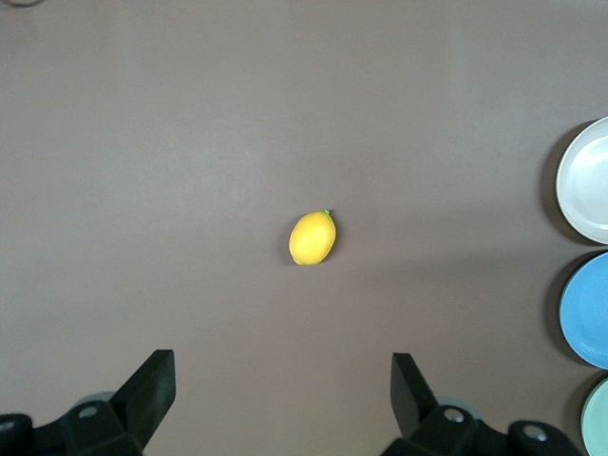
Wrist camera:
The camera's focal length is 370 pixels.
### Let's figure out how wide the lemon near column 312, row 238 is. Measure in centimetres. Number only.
7.0

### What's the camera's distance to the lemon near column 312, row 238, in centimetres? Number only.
54.3

